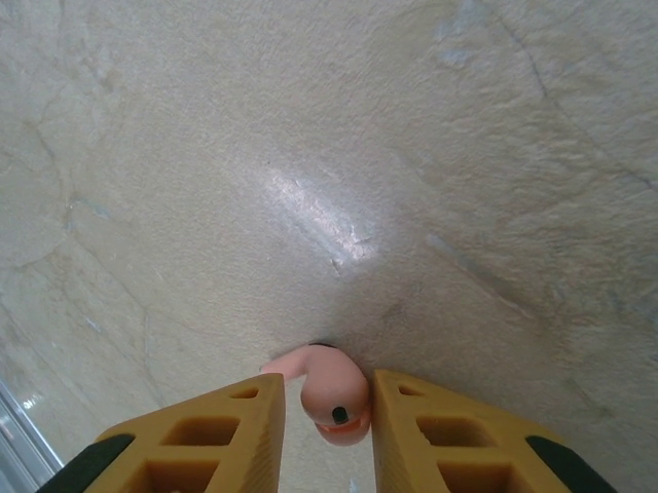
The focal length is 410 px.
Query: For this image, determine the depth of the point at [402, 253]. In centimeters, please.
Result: Depth: 8.3 centimeters.
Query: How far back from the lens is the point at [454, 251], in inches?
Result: Somewhere near 3.1 inches.
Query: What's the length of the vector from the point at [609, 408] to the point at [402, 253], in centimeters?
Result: Looks like 4.5 centimeters.
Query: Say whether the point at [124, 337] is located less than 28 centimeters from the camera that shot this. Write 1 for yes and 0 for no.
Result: 1
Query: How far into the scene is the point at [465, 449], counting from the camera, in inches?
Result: The point at [465, 449] sits about 2.4 inches away.
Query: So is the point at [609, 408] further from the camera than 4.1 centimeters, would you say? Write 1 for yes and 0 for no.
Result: 1
